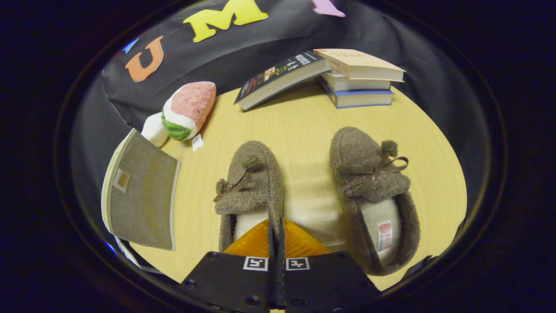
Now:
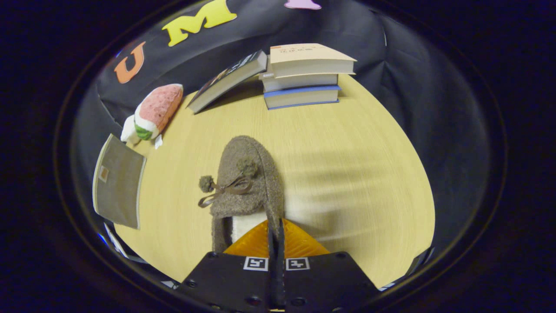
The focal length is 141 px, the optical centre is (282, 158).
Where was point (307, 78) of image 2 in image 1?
[370, 82]
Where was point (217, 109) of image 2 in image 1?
[274, 107]
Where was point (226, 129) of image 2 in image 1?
[300, 125]
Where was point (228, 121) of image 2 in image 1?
[298, 118]
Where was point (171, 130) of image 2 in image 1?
[212, 130]
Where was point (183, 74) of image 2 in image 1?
[211, 74]
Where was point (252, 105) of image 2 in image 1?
[316, 104]
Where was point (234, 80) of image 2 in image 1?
[296, 78]
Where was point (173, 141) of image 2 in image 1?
[220, 141]
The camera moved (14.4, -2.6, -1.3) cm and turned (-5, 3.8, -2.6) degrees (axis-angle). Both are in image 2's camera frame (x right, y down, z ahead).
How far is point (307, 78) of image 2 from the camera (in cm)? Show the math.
Same point in image 1: (370, 82)
Lens distortion: too large to triangulate
Depth by eye ≈ 22.6 cm
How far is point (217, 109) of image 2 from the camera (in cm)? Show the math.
Same point in image 1: (274, 107)
Lens distortion: too large to triangulate
Depth by eye ≈ 33.7 cm
